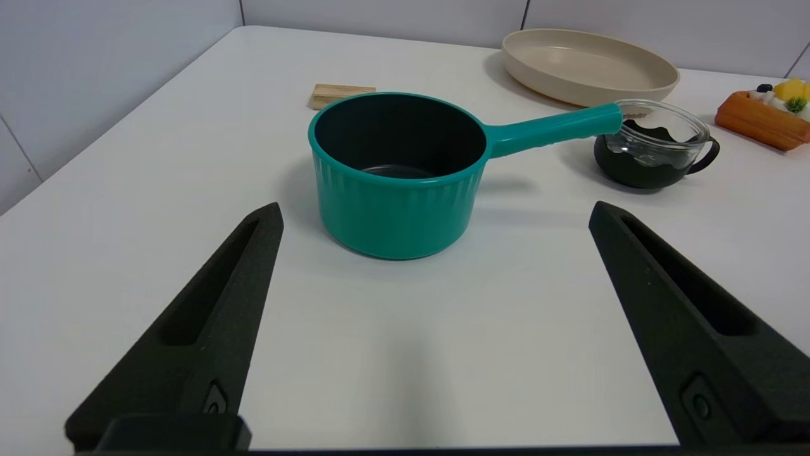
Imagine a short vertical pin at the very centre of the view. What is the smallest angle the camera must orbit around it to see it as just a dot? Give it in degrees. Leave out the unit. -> 49
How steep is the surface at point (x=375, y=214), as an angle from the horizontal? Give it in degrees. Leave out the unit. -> 89
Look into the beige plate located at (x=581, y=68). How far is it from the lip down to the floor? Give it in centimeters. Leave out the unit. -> 3.0
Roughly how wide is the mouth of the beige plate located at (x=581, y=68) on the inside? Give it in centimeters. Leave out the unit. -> 19.5
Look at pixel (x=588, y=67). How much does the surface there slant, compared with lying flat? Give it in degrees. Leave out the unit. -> 11
